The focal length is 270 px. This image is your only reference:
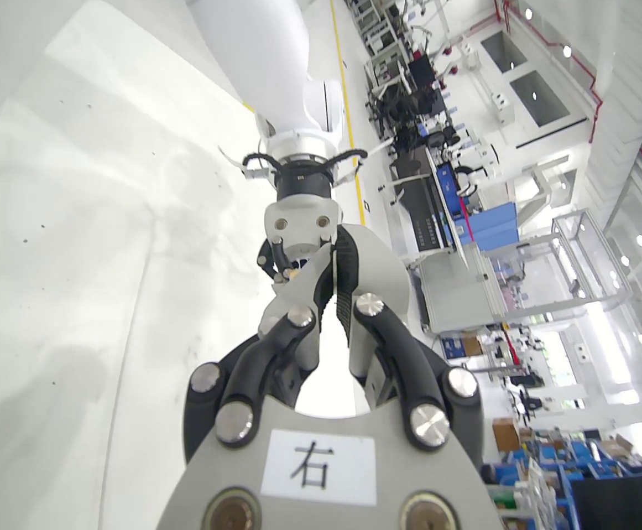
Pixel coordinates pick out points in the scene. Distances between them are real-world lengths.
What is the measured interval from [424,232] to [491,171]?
1.55 metres

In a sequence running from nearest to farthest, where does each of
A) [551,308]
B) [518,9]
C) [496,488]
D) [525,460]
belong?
[551,308] → [496,488] → [525,460] → [518,9]

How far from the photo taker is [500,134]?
5556mm

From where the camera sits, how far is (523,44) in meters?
4.83

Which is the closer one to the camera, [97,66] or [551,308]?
[97,66]

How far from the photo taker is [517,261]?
110.10 inches

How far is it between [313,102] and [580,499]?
7.771ft

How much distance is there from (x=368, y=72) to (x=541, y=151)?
415.2cm

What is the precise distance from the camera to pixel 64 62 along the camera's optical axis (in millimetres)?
278

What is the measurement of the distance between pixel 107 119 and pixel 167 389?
0.34 meters

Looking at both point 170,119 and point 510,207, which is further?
point 510,207

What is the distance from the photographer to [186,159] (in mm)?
389

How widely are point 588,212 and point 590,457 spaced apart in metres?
3.80

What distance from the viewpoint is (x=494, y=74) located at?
531.1cm

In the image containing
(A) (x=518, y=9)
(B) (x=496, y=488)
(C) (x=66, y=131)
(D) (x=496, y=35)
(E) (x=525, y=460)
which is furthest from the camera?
(D) (x=496, y=35)

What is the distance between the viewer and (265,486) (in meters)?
0.06

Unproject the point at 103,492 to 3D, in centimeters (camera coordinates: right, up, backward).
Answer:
(-19.5, -20.6, -22.2)

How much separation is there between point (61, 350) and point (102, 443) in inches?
3.72

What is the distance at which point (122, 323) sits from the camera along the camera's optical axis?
275mm

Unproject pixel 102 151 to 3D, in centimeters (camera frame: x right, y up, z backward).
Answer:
(-26.9, 13.8, -29.7)

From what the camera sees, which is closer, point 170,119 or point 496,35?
point 170,119

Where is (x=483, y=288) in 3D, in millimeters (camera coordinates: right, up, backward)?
(1737, -253, -2764)

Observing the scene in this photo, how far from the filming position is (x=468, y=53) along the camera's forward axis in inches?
210.23
